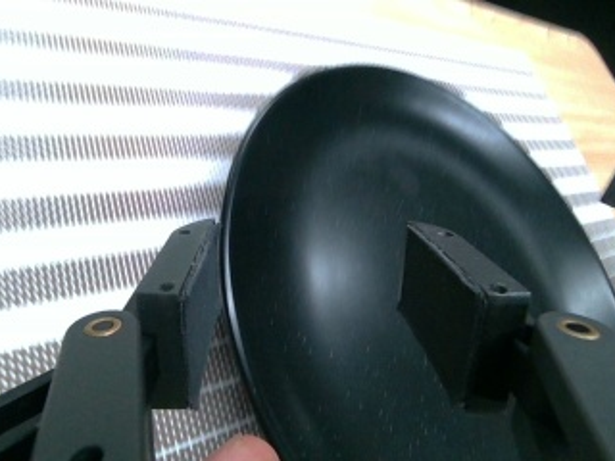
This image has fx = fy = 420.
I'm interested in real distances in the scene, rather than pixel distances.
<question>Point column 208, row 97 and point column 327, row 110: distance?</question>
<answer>5.0 cm.</answer>
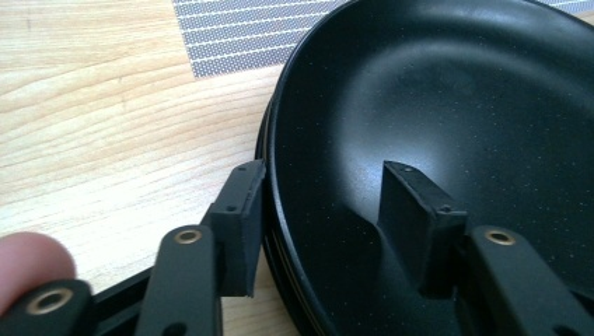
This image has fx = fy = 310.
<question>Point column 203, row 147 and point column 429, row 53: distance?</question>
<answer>13.1 cm.</answer>
